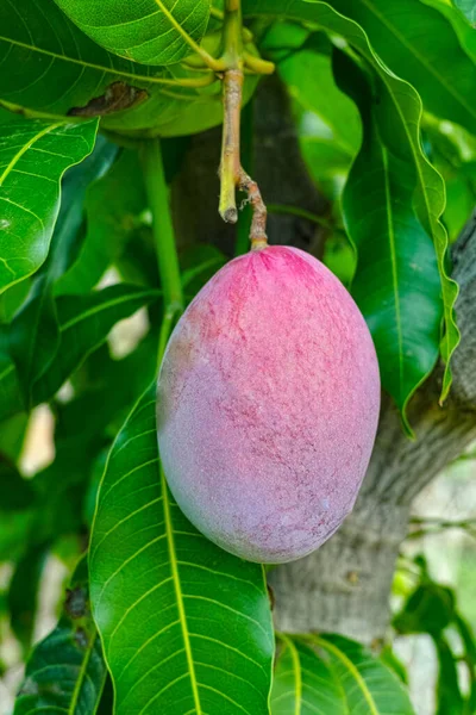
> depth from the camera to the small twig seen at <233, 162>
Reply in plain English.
Somewhere near 44.7 centimetres.
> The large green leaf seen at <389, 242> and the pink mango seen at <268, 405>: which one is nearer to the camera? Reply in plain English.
The pink mango.
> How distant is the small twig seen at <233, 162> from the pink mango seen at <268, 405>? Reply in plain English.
Estimated: 9.2 centimetres.
